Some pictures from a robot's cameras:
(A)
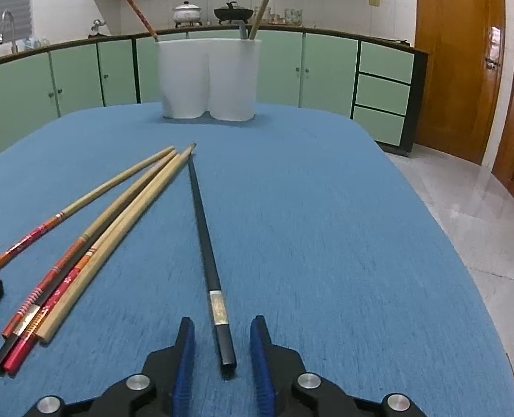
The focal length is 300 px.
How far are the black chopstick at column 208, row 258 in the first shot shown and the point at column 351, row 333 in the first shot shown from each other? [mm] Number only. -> 86
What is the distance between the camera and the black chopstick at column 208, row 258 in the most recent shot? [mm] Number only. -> 161
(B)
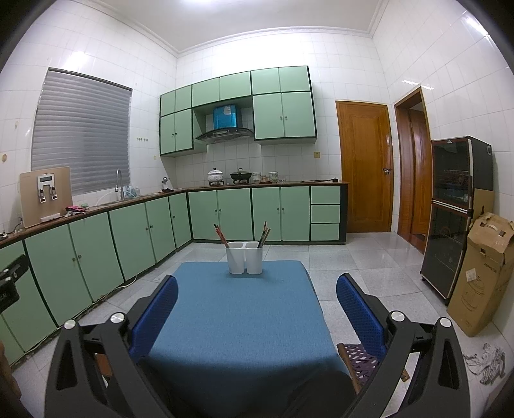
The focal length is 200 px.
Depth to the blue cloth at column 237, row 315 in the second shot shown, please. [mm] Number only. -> 556
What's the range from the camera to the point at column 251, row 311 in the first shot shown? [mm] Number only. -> 137
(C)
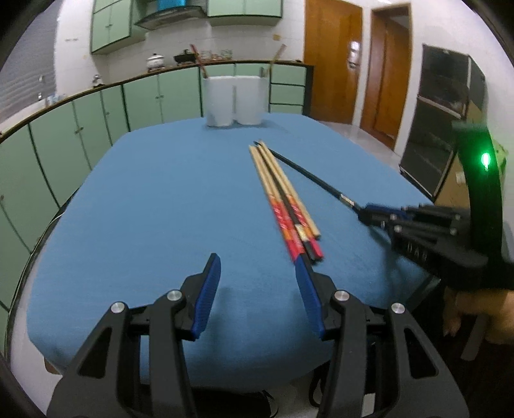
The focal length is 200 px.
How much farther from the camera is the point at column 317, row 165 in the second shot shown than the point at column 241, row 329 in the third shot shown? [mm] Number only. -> 2626
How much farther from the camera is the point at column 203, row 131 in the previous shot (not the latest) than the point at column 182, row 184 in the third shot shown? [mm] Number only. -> 2627
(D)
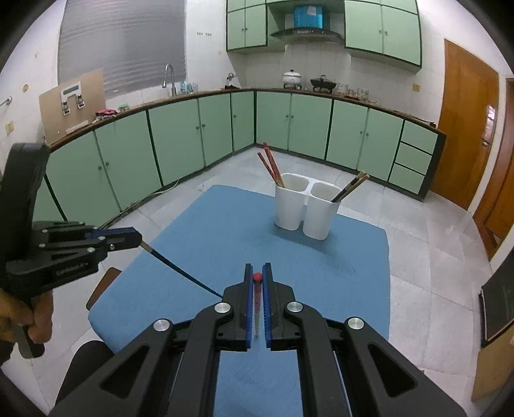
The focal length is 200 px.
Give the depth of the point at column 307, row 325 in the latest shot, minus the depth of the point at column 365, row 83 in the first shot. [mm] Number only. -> -1735
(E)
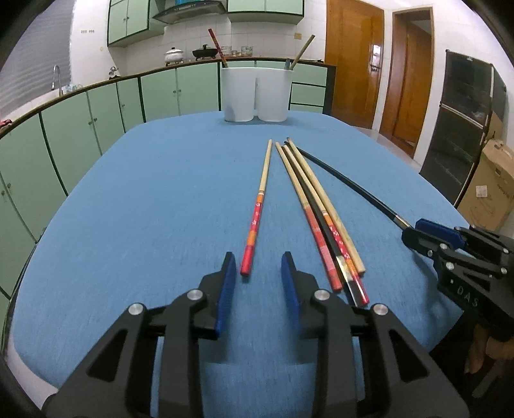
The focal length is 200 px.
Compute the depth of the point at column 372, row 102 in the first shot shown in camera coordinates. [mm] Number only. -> 1852
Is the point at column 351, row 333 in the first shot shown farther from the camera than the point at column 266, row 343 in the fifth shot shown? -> yes
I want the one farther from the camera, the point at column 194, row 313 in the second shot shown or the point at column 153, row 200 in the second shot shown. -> point at column 153, row 200 in the second shot shown
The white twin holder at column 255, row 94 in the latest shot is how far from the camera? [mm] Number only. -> 367
